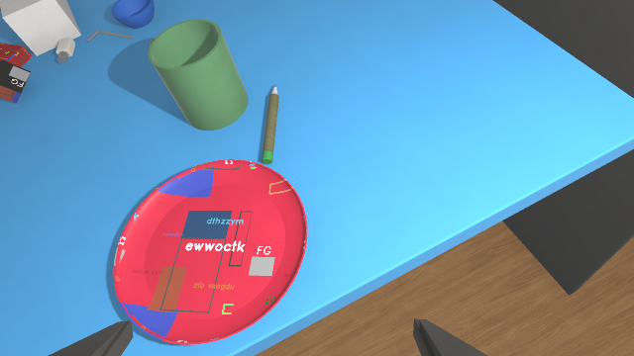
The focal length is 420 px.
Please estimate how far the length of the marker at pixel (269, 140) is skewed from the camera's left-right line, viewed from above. 89°
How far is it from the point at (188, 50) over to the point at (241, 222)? 21.3 cm
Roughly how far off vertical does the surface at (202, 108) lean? 0°
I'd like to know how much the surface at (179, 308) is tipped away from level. 0°
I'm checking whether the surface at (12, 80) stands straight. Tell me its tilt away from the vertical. 40°
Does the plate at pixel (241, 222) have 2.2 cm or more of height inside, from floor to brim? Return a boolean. false
